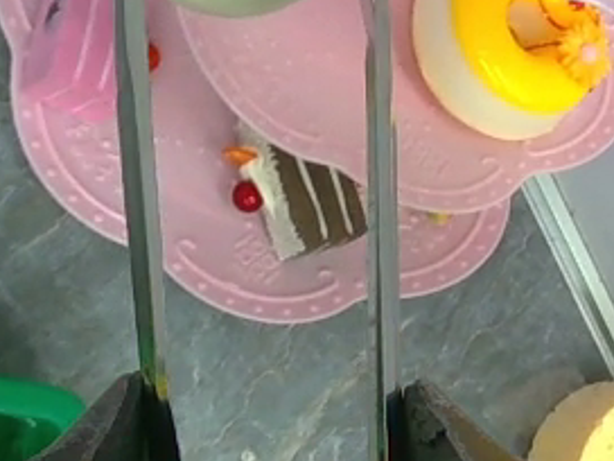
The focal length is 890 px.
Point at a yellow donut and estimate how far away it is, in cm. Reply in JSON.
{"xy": [506, 82], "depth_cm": 28.5}
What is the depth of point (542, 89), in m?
0.29
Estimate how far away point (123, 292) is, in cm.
37.1
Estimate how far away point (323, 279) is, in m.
0.39
